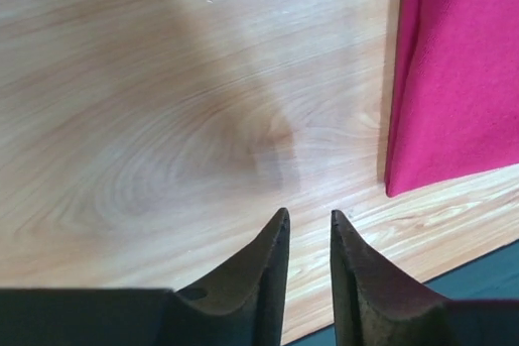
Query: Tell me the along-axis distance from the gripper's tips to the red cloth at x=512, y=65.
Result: 4.9 cm.
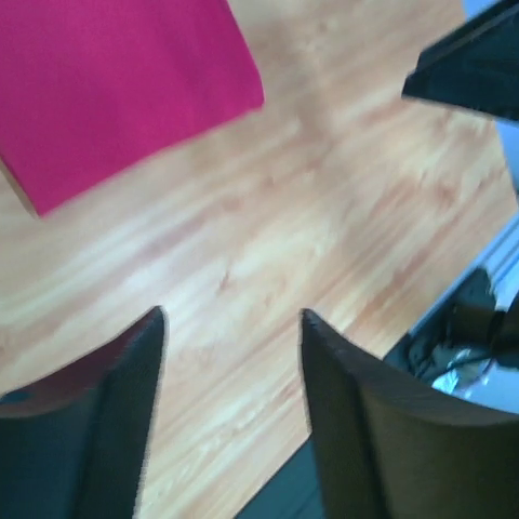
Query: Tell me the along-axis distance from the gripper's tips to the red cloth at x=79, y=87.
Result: 21.8 cm.
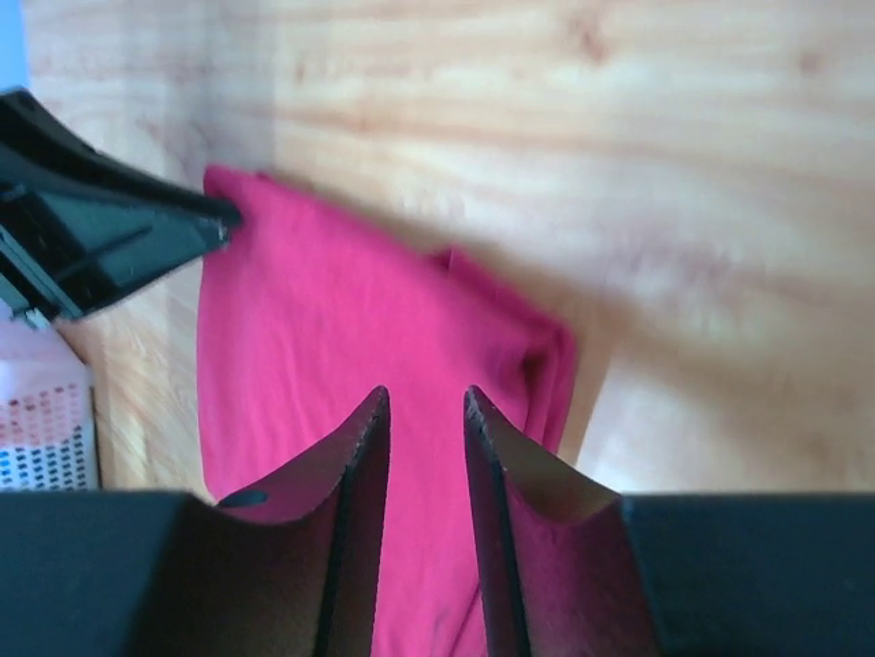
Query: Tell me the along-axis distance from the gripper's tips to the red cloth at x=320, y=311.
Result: 7.8 cm.
